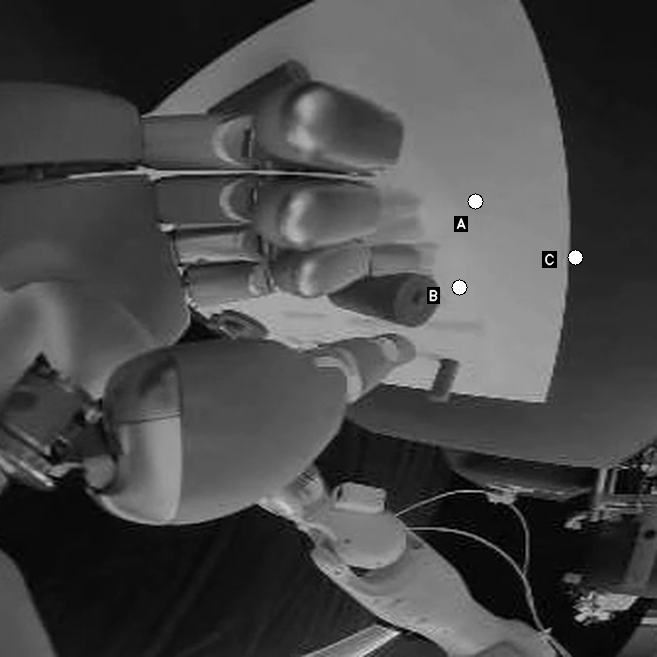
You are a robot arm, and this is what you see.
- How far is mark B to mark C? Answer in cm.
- The direct distance between mark B and mark C works out to 6.4 centimetres.
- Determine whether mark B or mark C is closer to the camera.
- Looking at mark B and mark C, the camera sits closer to mark C.
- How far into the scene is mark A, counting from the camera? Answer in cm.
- Along the camera's viewing axis, mark A is 11.5 centimetres out.
